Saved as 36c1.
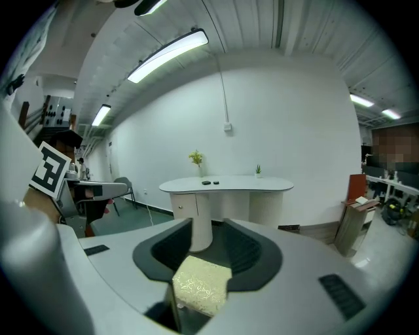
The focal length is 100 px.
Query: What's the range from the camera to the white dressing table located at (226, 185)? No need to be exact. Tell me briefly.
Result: Roughly 30 in.
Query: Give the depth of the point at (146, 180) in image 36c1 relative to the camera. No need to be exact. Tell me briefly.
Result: About 68 in from the camera.
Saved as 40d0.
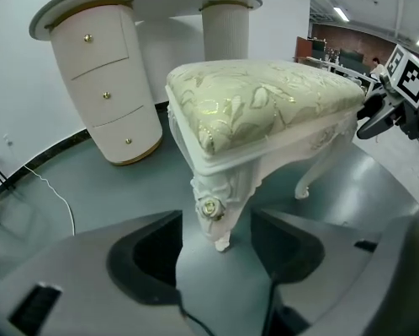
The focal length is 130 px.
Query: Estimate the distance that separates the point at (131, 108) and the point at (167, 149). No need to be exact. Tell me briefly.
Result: My estimate is 11 in.
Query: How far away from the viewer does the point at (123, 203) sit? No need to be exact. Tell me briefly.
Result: Depth: 19 in.
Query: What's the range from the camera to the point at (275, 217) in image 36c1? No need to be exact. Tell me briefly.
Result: Roughly 25 in.
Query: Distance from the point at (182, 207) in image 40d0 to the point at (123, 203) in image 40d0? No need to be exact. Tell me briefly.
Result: That's roughly 10 in.
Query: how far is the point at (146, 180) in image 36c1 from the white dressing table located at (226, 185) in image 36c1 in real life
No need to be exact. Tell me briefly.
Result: The distance is about 64 in.
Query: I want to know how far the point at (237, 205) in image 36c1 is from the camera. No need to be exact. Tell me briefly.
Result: Around 46 in.
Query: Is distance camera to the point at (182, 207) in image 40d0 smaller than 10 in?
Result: nope
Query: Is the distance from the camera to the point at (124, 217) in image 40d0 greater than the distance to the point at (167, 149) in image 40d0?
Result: nope
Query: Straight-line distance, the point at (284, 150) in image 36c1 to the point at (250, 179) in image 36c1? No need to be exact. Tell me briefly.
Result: The distance is about 20 in.
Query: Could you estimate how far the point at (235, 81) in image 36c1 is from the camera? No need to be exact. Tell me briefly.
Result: Close to 38 in.
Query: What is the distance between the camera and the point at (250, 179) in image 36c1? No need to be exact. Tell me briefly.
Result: I'd estimate 35 in.
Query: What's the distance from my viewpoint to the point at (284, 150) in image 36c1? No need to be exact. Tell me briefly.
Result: 35 in or so.
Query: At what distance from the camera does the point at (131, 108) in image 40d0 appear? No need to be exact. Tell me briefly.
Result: About 18 in.
